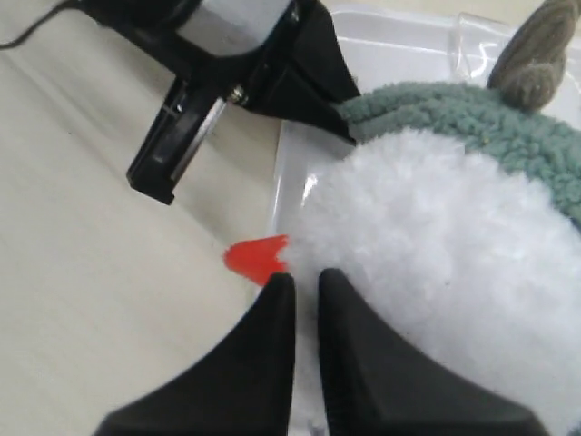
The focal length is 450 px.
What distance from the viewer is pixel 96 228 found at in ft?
0.942

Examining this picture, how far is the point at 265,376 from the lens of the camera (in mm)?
67

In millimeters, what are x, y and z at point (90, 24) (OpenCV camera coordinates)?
(-130, -115, 295)

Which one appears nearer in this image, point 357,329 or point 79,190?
point 357,329

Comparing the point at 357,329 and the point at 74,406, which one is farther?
the point at 74,406

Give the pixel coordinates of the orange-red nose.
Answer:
[256,259]

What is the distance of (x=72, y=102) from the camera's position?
29.2 cm

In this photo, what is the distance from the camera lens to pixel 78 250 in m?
0.287

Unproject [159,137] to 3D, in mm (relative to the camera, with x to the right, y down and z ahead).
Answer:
(-54, -26, 186)

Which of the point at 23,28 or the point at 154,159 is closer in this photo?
the point at 154,159

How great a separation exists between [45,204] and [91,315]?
76 millimetres

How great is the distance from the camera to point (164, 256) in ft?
0.936

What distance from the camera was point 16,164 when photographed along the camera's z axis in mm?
290

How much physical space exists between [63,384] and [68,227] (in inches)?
3.85

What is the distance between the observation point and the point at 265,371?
0.069 meters

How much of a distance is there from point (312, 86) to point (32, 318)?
0.748ft

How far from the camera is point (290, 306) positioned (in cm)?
10.2

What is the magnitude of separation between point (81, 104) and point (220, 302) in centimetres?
15.6
